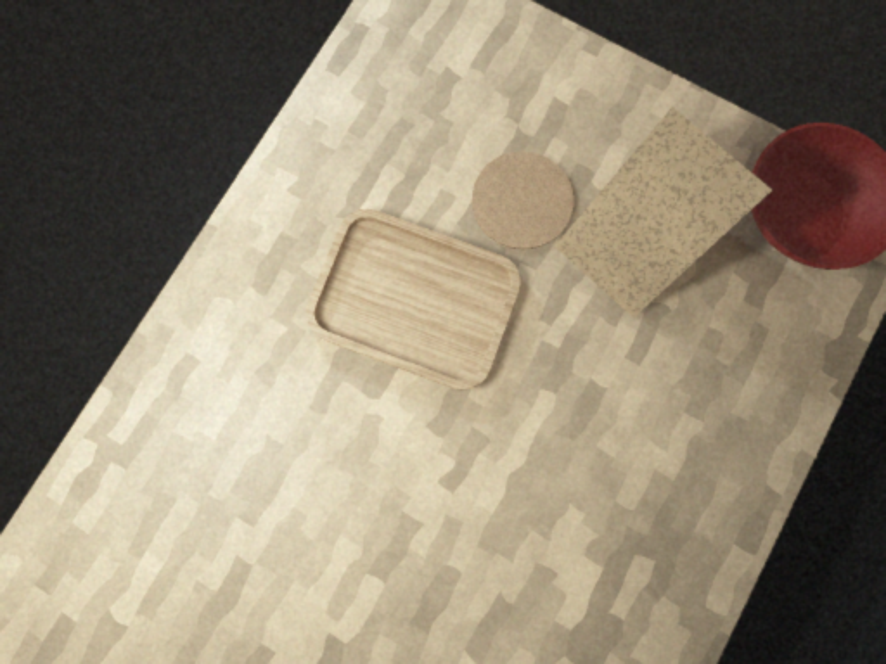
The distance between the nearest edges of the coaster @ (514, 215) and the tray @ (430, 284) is 14 millimetres.
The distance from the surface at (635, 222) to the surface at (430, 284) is 193 millimetres.
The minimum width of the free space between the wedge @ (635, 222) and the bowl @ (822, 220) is 25 millimetres.
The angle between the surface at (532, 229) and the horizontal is 0°.
